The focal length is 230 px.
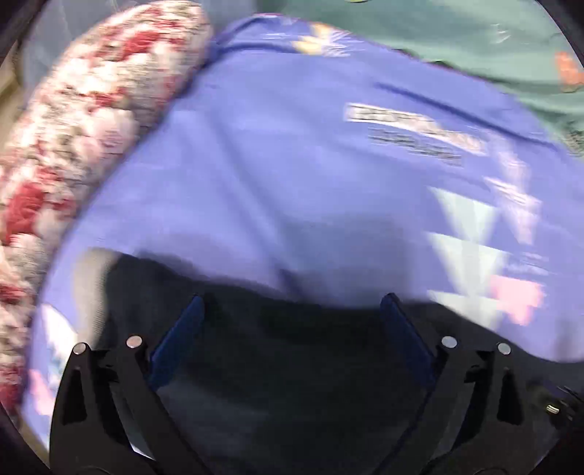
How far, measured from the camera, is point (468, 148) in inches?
7.47

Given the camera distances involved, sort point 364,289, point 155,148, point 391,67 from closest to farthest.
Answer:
point 364,289, point 155,148, point 391,67

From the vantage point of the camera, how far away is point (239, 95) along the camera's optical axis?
0.825 feet

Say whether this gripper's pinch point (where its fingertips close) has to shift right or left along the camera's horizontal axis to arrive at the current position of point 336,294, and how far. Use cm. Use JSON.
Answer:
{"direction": "right", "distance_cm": 3.2}

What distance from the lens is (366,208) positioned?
18.1cm

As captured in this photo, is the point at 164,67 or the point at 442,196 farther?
the point at 164,67

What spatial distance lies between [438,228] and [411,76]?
0.27 meters

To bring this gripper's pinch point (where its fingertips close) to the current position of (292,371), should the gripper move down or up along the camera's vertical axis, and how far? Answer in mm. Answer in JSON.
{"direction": "down", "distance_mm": 39}

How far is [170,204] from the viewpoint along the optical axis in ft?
0.65

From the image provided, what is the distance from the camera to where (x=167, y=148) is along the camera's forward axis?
0.23 metres

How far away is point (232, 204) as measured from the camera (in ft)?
0.63

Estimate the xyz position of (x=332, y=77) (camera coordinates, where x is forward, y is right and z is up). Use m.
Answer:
(0.246, 0.055, 0.208)

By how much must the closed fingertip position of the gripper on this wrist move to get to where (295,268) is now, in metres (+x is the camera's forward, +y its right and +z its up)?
(0.030, 0.003, 0.009)

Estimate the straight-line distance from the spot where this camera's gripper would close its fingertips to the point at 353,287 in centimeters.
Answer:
5.1

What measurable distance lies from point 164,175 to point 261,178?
0.11 meters

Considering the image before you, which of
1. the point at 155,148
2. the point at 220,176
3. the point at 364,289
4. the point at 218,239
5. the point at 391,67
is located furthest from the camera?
the point at 391,67

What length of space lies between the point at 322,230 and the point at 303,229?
1.5 cm

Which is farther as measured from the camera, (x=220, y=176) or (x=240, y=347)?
(x=220, y=176)

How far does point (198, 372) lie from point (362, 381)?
3.72 inches

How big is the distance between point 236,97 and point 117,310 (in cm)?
27.3

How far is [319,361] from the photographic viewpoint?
0.352 feet

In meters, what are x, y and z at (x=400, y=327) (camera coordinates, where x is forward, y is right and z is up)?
(0.080, 0.046, -0.040)

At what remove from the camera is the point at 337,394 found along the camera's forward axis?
0.10m

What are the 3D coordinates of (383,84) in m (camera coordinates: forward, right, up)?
(0.246, 0.129, 0.208)

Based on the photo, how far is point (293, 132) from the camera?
0.22 meters

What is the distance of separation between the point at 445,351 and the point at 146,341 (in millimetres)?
105
